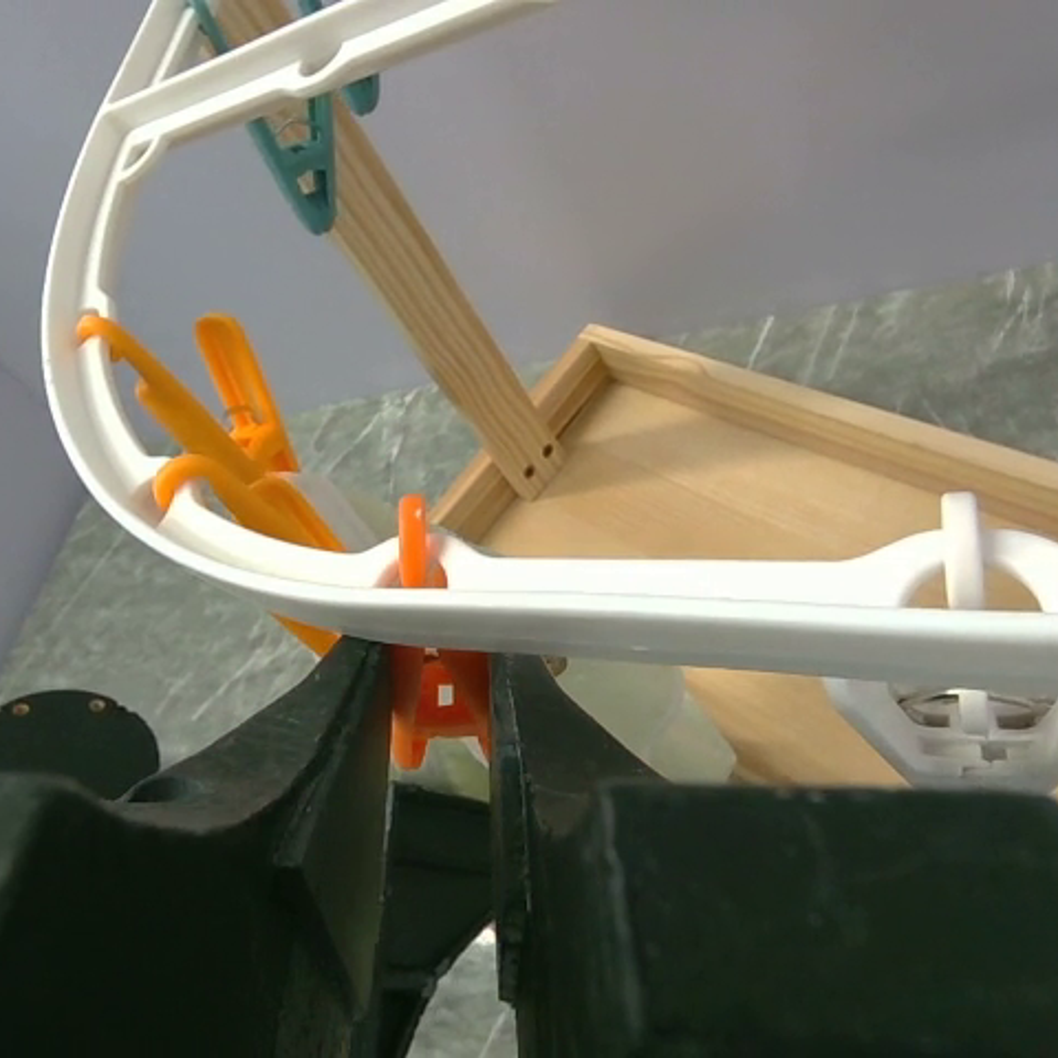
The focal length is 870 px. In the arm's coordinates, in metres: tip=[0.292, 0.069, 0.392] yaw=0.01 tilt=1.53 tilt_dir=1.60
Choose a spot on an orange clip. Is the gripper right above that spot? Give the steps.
Orange clip: at (439, 684)
Spot straight below the gripper: (834, 985)
Gap right in the image ≈ 0.001 m
Gap up in the image ≈ -0.011 m, ignoring height (the point only appears above the landing spot because of the viewpoint)
Image right, in the arm's axes = (cos(yaw), sin(yaw)) = (cos(0.01), sin(0.01)) = (1.000, 0.010)
Image up, in the arm's axes = (-sin(yaw), cos(yaw)) = (-0.010, 1.000)
Move = gap right × image right + gap up × image up = 0.001 × (1.000, 0.010) + (-0.011) × (-0.010, 1.000) = (0.001, -0.011) m
Goal = tip + move = (0.292, 0.069) + (0.001, -0.011) = (0.293, 0.058) m
Distance to move = √(0.001² + (-0.011)²) = 0.011 m
Lined up (within 0.02 m)? 0.011 < 0.02, so yes
